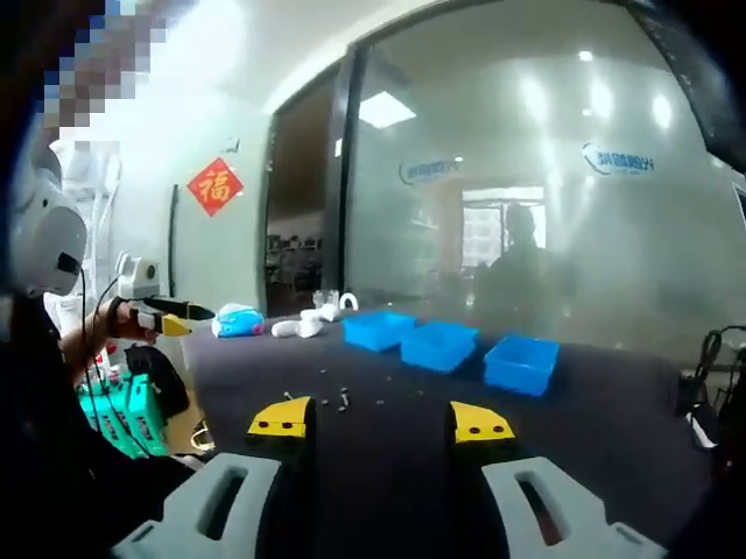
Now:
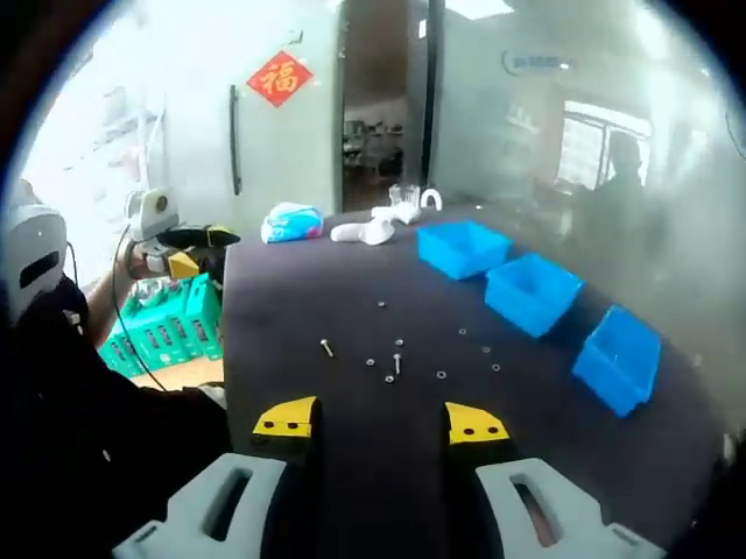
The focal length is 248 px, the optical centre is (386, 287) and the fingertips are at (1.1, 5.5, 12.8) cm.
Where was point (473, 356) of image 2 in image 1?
[401, 389]
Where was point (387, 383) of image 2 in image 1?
[340, 411]
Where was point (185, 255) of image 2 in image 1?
[178, 318]
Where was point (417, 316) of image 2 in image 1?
[353, 374]
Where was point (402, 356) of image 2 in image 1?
[348, 395]
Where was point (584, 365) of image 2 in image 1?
[493, 372]
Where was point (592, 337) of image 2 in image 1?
[492, 353]
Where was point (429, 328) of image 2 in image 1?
[364, 380]
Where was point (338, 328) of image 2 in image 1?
[294, 386]
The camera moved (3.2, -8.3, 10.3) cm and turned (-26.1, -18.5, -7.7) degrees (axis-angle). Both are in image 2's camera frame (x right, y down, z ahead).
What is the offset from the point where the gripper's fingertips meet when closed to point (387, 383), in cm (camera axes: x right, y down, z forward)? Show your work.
In image 1: (340, 411)
Lens distortion: too large to triangulate
Depth by eye ≈ 23.9 cm
Right of the camera ≈ 0.1 cm
Down from the camera ≈ 9.9 cm
Offset = (right, down, depth) - fingertips = (0.1, 9.9, 23.9) - (1.1, 5.5, 12.8) = (-1.0, 4.4, 11.1) cm
Would the fingertips close on that exact spot? no
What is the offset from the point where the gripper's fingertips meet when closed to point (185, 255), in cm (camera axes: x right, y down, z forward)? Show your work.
In image 1: (178, 318)
Lens distortion: too large to triangulate
Depth by eye ≈ 19.5 cm
Right of the camera ≈ -21.2 cm
Down from the camera ≈ -3.3 cm
Offset = (right, down, depth) - fingertips = (-21.2, -3.3, 19.5) - (1.1, 5.5, 12.8) = (-22.3, -8.8, 6.7) cm
Would the fingertips close on that exact spot? no
